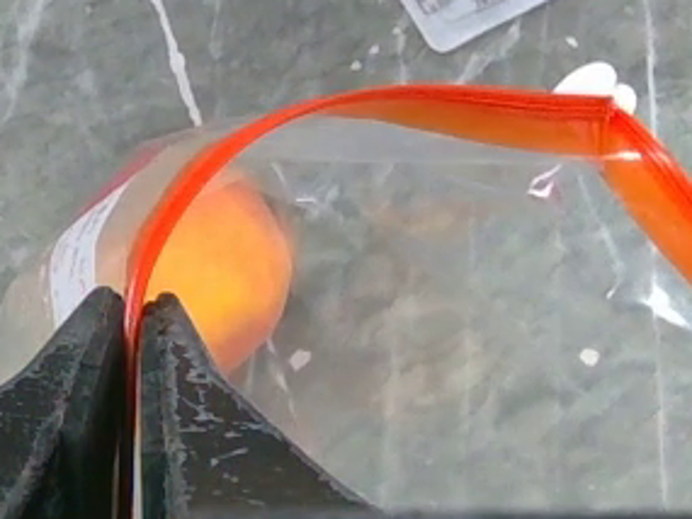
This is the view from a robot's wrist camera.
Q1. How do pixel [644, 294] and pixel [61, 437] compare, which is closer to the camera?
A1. Pixel [61, 437].

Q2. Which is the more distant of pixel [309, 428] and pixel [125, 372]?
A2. My answer is pixel [309, 428].

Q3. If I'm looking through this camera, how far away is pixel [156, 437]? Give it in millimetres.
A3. About 92 mm.

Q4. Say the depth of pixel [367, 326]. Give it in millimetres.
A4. Estimated at 408 mm.

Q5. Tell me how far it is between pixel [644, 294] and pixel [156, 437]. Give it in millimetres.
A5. It comes to 367 mm.

